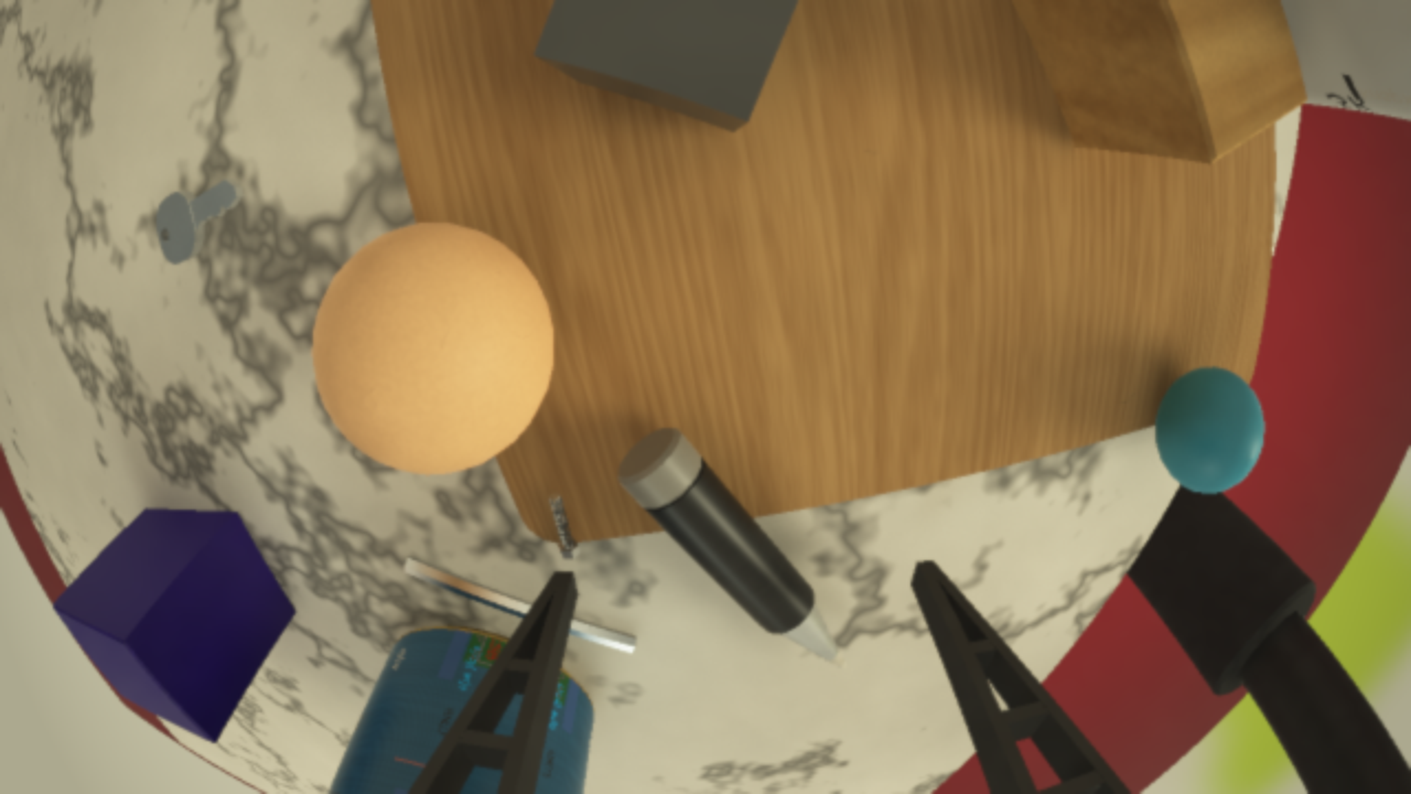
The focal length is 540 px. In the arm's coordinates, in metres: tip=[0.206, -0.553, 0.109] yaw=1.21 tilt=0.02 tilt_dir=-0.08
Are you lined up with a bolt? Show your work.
Bolt: pixel (563, 528)
Going straight down, the gripper lands at: (745, 556)
Gap right in the picture ≈ -0.044 m
Gap up in the picture ≈ 0.012 m
Picture right, in the arm's axes = (cos(yaw), sin(yaw)) = (cos(1.21), sin(1.21)) = (0.353, 0.936)
Picture up, in the arm's axes = (-sin(yaw), cos(yaw)) = (-0.936, 0.353)
Move = gap right × picture right + gap up × picture up = -0.044 × (0.353, 0.936) + 0.012 × (-0.936, 0.353) = (-0.027, -0.037) m
Target = tip + move = (0.206, -0.553) + (-0.027, -0.037) = (0.179, -0.590) m
Distance to move = √((-0.027)² + (-0.037)²) = 0.046 m
Lined up (within 0.02 m)? 0.046 ≥ 0.02, so no
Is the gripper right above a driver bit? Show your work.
Driver bit: pixel (512, 603)
Going straight down, the gripper lands at: (745, 556)
Gap right in the picture ≈ -0.064 m
Gap up in the picture ≈ -0.017 m
Picture right, in the arm's axes = (cos(yaw), sin(yaw)) = (cos(1.21), sin(1.21)) = (0.353, 0.936)
Picture up, in the arm's axes = (-sin(yaw), cos(yaw)) = (-0.936, 0.353)
Move = gap right × picture right + gap up × picture up = -0.064 × (0.353, 0.936) + (-0.017) × (-0.936, 0.353) = (-0.007, -0.066) m
Target = tip + move = (0.206, -0.553) + (-0.007, -0.066) = (0.199, -0.619) m
Distance to move = √((-0.007)² + (-0.066)²) = 0.066 m
Lined up (within 0.02 m)? 0.066 ≥ 0.02, so no
